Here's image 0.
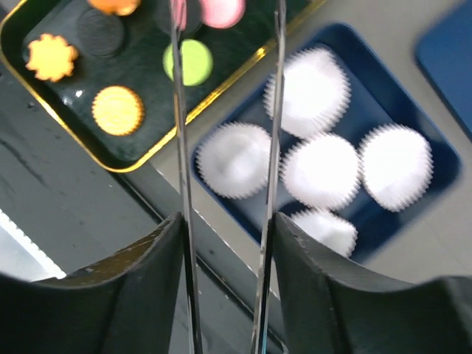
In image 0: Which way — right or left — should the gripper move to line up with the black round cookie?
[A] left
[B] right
A

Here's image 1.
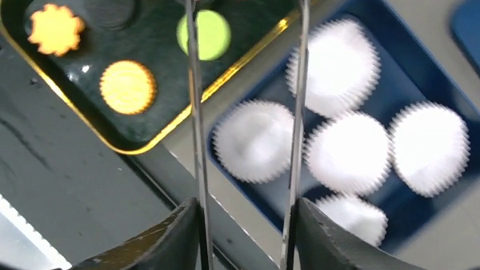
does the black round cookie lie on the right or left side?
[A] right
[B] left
B

